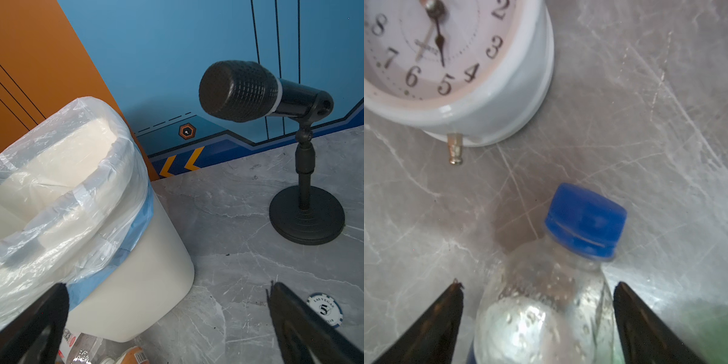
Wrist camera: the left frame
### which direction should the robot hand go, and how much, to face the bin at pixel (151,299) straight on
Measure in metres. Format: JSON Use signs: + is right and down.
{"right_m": -0.022, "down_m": 0.203}

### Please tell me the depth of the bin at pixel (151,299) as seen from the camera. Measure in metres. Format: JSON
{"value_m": 0.304}

